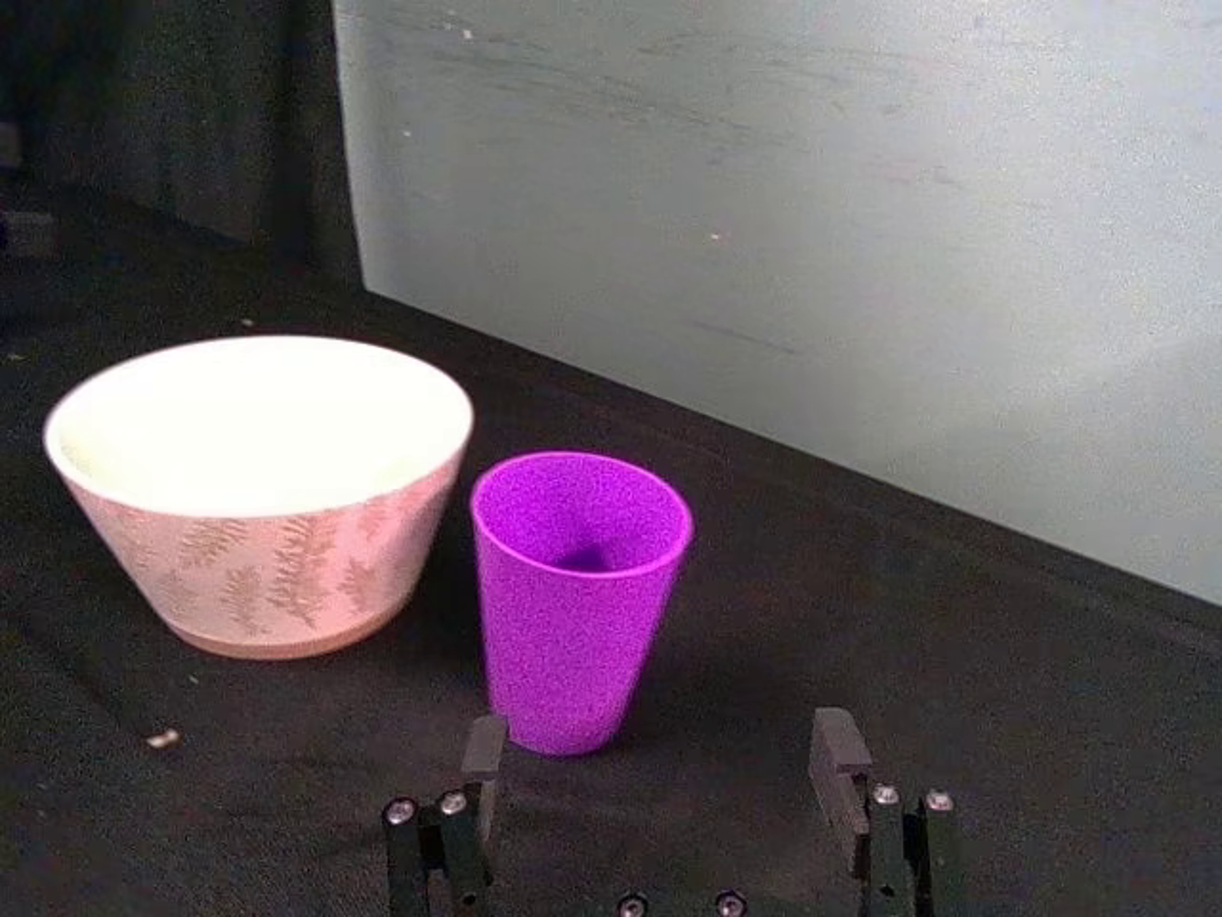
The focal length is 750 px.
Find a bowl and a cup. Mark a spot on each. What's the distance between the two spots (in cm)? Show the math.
Bowl: pixel (264, 478), depth ≈ 32.1 cm
Cup: pixel (583, 535), depth ≈ 25.8 cm
Offset across the image ≈ 14.0 cm
Depth offset = 32.1 - 25.8 = 6.3 cm
Total distance = √(offset across the image² + depth offset²) = √(14.0² + 6.3²) = 15.4 cm
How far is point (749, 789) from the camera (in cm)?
24.8
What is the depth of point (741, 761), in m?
0.257
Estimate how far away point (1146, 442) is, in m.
0.621
